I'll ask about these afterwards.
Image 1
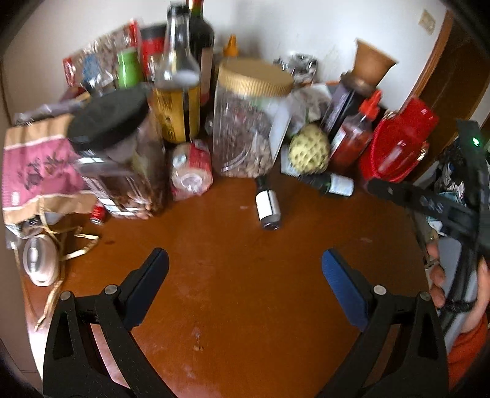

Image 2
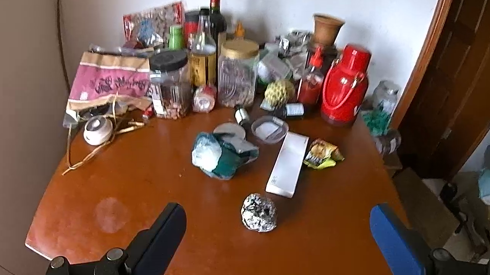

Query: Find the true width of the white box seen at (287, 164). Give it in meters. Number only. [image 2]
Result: 0.051
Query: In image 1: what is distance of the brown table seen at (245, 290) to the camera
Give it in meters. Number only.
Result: 0.192
